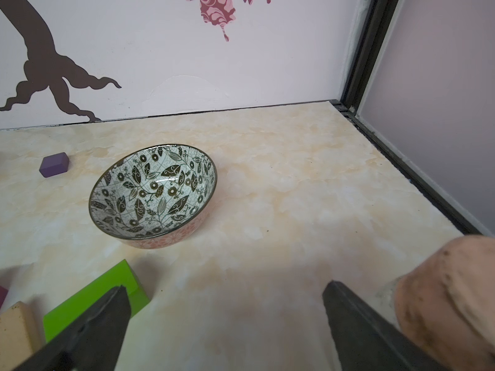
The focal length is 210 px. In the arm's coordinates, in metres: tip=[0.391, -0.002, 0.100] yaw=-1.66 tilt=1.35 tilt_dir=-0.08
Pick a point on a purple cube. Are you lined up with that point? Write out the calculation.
Purple cube: pixel (56, 163)
Where the gripper would land, going straight down: (235, 356)
Error right in the image ≈ -0.259 m
Error up in the image ≈ 0.208 m
Image right, in the arm's axes = (cos(yaw), sin(yaw)) = (cos(-1.66), sin(-1.66)) = (-0.089, -0.996)
Image up, in the arm's axes = (-sin(yaw), cos(yaw)) = (0.996, -0.089)
Move = error right × image right + error up × image up = -0.259 × (-0.089, -0.996) + 0.208 × (0.996, -0.089) = (0.230, 0.239) m
Target = tip + move = (0.391, -0.002) + (0.230, 0.239) = (0.621, 0.237) m
Distance to move = √(0.230² + 0.239²) = 0.332 m
Lined up (within 0.02 m)? 0.332 ≥ 0.02, so no
